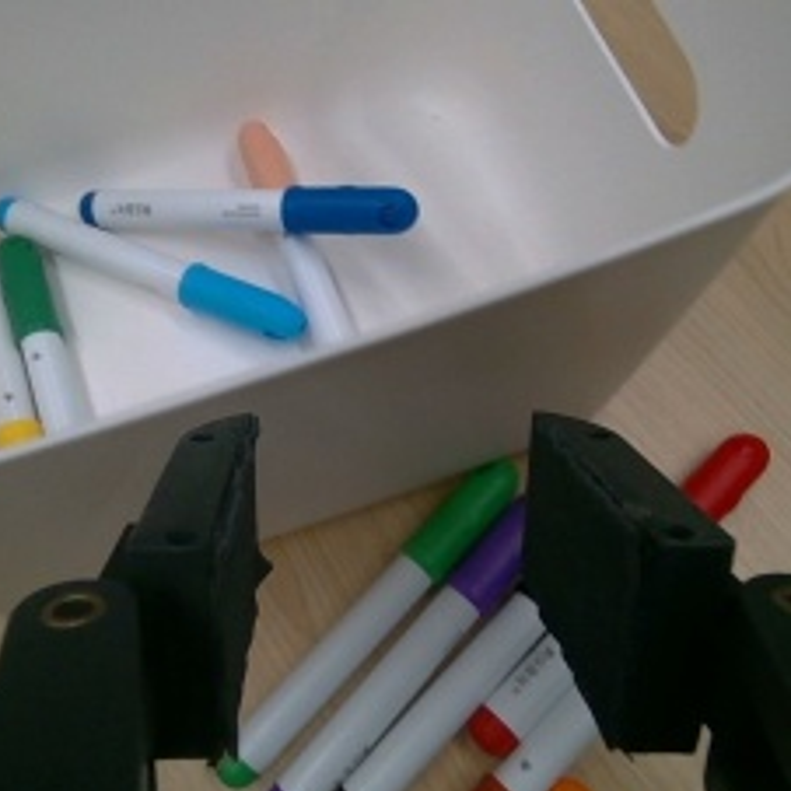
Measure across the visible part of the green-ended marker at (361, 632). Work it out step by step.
Real span ≈ 13.3 cm
Edges: (225, 782), (512, 466)
Span in pixels = √((512 - 225)² + (782 - 466)²) = 427 px
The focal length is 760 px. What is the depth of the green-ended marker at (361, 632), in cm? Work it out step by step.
Distance from the camera = focal length · real span / span in pixels = 760 · 13.3 / 427 = 23.7 cm
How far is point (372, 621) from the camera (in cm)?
23.8
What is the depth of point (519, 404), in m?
0.195
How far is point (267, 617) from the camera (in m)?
0.253
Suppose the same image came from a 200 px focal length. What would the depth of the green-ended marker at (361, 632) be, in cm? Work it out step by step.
Distance from the camera = focal length · real span / span in pixels = 200 · 13.3 / 427 = 6.2 cm
